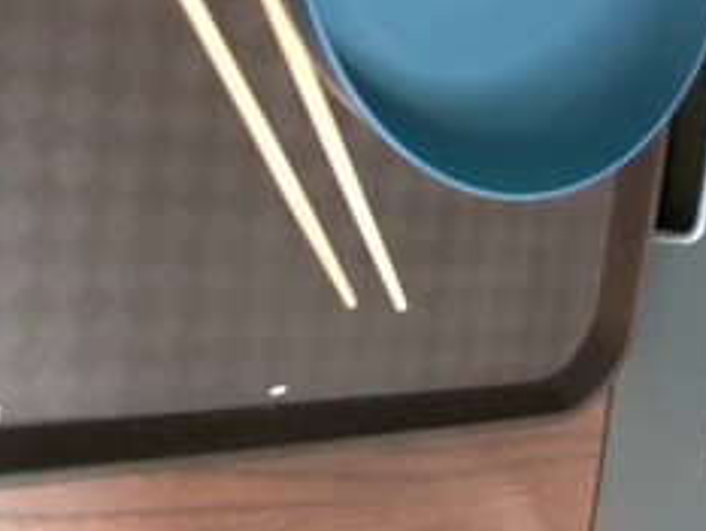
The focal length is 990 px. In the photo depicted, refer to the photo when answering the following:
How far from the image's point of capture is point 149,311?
12.86 inches

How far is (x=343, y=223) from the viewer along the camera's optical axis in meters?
0.362

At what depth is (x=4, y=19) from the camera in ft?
0.925

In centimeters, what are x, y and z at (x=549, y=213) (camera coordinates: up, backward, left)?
(2.2, -41.9, -8.3)

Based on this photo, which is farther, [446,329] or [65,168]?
[446,329]

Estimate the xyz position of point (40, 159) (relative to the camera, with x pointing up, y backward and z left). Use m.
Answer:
(0.032, -0.296, 0.095)

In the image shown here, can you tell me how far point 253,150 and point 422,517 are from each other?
175 millimetres

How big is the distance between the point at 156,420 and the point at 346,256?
90 millimetres

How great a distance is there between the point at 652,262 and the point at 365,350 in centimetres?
15.1

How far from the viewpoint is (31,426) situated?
0.312m

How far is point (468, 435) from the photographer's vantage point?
42.1 centimetres

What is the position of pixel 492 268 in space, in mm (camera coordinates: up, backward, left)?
(-1, -407, -57)

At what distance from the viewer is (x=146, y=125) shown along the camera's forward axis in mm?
313

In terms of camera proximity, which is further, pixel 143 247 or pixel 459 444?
pixel 459 444

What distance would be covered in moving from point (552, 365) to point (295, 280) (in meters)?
0.140

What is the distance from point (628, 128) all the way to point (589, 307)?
103 mm

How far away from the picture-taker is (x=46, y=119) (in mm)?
295

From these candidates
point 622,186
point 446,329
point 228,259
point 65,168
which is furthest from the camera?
point 622,186

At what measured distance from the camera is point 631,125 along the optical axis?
0.365m

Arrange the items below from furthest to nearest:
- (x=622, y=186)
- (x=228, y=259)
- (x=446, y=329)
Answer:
1. (x=622, y=186)
2. (x=446, y=329)
3. (x=228, y=259)

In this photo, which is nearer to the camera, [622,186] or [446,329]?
[446,329]

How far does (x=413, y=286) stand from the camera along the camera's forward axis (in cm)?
38.6

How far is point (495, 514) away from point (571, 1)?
0.723 ft
